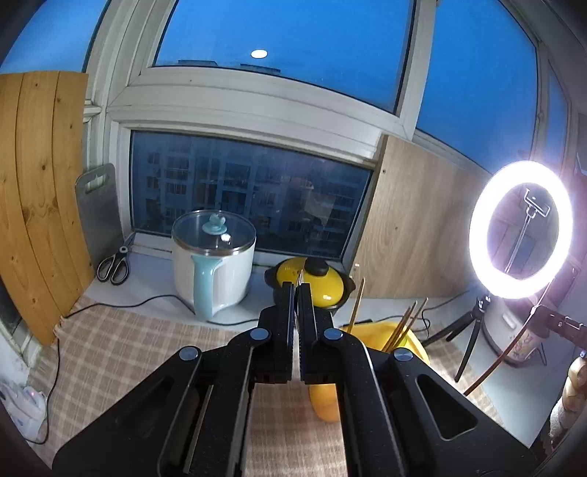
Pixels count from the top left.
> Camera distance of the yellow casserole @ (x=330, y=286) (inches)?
I'd estimate 17.2 inches.
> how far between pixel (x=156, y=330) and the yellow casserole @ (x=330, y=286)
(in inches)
Just about 13.8 inches.
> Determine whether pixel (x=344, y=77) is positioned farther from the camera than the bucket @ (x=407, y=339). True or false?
true
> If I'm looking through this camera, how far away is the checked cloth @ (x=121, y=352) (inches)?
I'd say 10.1 inches.
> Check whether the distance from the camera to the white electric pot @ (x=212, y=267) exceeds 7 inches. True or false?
true
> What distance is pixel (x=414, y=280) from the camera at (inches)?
23.1 inches from the camera.
